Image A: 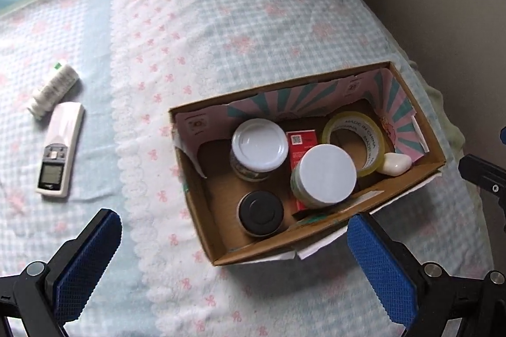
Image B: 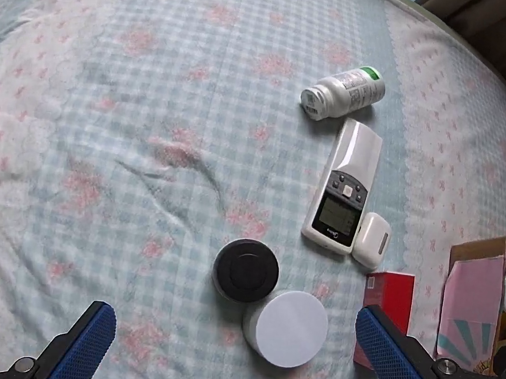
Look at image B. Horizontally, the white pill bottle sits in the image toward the right.
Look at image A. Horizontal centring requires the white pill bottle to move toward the right.
